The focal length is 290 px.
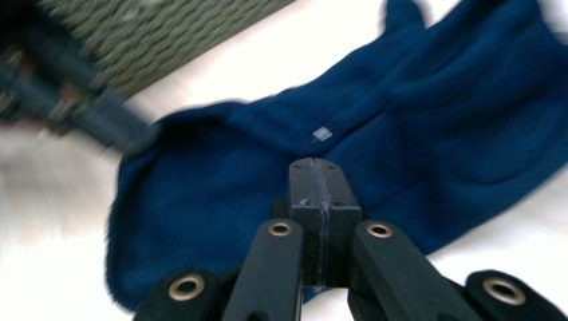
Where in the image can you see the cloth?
[436, 114]

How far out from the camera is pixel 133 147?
0.179 m

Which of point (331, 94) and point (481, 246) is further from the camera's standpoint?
point (331, 94)

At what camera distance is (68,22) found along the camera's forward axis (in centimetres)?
24.7

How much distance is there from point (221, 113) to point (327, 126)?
8.3 centimetres

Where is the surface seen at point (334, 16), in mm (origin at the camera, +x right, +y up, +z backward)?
(61, 173, -348)

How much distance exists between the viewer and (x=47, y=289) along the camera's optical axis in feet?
0.689

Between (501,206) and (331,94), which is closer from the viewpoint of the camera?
(501,206)

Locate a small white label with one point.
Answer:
[322,133]

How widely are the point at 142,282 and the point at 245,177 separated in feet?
0.322

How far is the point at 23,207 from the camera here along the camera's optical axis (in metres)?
0.256

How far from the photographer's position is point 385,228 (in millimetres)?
72

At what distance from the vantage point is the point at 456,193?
0.591 ft

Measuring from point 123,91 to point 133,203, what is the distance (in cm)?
15.7

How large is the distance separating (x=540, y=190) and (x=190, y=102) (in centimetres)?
30.1

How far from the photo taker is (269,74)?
30.5 centimetres

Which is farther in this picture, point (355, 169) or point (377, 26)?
point (377, 26)

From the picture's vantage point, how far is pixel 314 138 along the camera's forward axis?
220 millimetres

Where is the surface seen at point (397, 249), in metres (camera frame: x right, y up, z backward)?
(0.025, -0.020, -0.064)
